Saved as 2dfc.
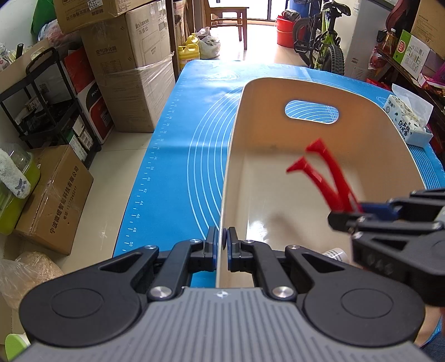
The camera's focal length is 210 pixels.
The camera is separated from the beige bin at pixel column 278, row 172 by 28.9 cm.
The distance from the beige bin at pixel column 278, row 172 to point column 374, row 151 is 14.9 cm.
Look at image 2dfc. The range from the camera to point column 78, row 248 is 65.0 cm.
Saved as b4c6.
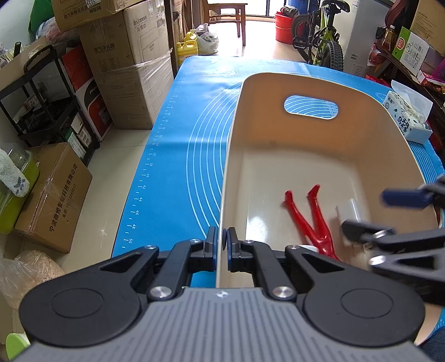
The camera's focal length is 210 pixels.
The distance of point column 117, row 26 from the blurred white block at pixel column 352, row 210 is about 87.4 cm.
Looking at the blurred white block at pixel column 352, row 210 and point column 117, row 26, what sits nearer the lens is the blurred white block at pixel column 352, row 210.
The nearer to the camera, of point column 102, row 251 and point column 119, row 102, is point column 102, row 251.
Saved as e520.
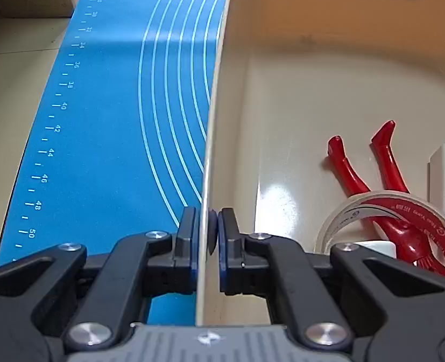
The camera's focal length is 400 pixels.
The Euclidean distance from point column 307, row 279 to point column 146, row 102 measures 22.2 cm.
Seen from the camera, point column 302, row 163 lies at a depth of 25.9 cm.
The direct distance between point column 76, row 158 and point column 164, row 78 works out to 8.7 cm.
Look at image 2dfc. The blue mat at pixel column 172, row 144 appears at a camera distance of 32.4 cm.
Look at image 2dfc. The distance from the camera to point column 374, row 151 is 23.2 cm.
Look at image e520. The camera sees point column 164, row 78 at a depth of 28.5 cm.
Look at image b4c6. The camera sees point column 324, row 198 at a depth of 26.1 cm.
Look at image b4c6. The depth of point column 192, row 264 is 9.1 cm.
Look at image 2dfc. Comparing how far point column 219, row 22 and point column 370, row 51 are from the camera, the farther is point column 219, row 22.
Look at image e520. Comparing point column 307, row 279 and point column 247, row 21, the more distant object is point column 247, row 21.
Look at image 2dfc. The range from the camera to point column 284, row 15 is 149.9 cm.
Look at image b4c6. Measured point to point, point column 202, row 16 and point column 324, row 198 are 192.4 cm apart.
